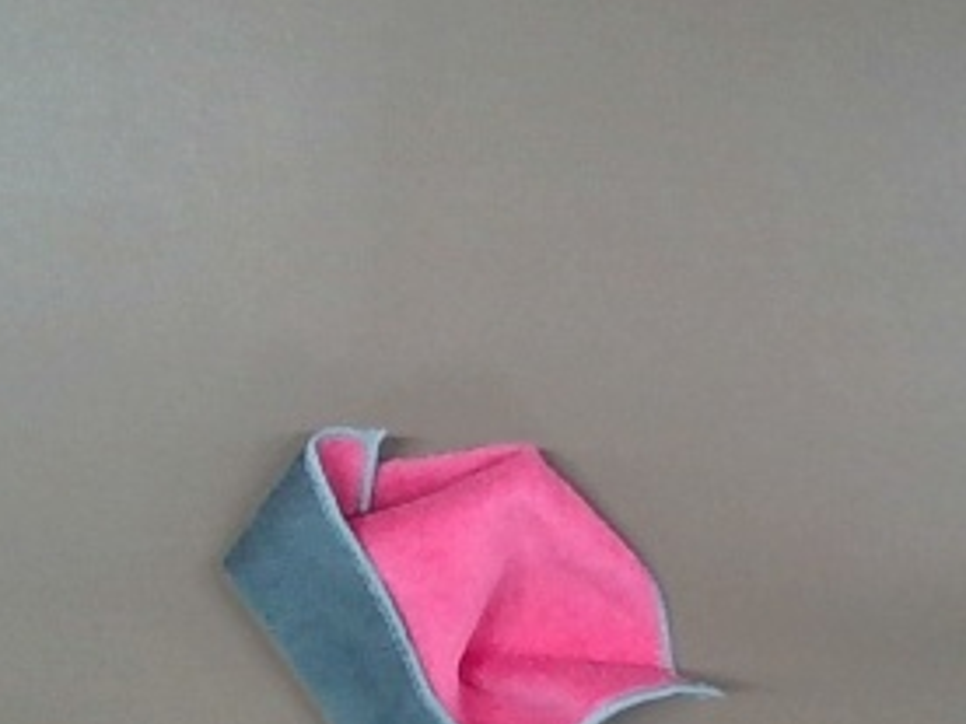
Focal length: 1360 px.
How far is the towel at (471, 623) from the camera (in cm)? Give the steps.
Physical size ≈ 14.2 cm
Opposite edges: (330, 723), (608, 529)
Size in pixels = sqrt((608 - 330)^2 + (723 - 529)^2) = 339 px
Depth = focal length * physical size / size in pixels = 1360 * 14.2 / 339 = 57.0 cm
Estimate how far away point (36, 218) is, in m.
0.547
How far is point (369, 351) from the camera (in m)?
0.559
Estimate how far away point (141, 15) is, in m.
0.536
